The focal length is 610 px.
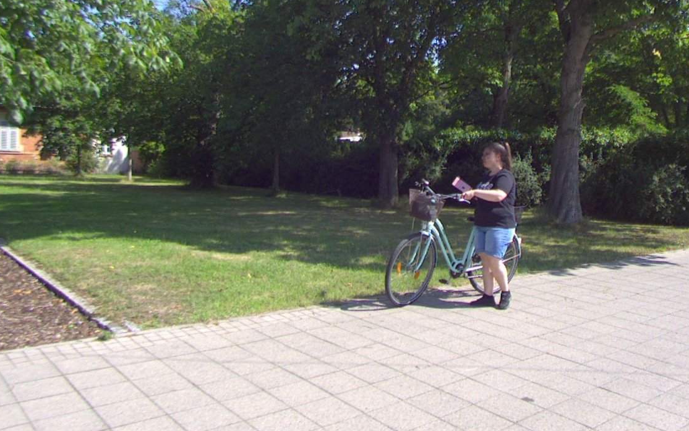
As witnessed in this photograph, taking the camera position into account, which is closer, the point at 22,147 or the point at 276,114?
the point at 276,114

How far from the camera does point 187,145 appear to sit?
26.0 meters

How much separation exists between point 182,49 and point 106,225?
17.3 ft

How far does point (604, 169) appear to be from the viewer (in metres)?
16.1

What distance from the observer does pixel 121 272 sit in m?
6.81

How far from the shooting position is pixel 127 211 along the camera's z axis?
14.3m

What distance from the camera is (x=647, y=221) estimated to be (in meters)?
15.4

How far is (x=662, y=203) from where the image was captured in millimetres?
14628

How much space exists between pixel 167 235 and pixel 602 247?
7103 mm

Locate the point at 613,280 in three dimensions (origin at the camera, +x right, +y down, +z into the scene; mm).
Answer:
(3251, 756, 7313)

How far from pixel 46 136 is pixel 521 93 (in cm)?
2733

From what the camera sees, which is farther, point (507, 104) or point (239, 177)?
point (507, 104)

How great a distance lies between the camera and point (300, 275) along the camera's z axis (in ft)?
23.5

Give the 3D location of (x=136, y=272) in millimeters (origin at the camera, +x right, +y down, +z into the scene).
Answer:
(-2294, 593, 6957)

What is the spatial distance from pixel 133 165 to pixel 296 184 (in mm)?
25863

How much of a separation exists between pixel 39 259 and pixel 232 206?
953cm

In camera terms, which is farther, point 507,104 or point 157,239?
point 507,104

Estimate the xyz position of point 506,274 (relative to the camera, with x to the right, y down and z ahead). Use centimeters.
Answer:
(201, 69, 760)

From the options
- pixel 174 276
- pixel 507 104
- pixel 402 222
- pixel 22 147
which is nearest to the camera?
pixel 402 222

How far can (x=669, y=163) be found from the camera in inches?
583

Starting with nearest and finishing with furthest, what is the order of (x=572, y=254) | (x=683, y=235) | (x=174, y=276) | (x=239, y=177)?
(x=174, y=276) < (x=572, y=254) < (x=683, y=235) < (x=239, y=177)

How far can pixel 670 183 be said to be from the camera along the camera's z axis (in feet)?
47.0

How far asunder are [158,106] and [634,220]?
1613 cm
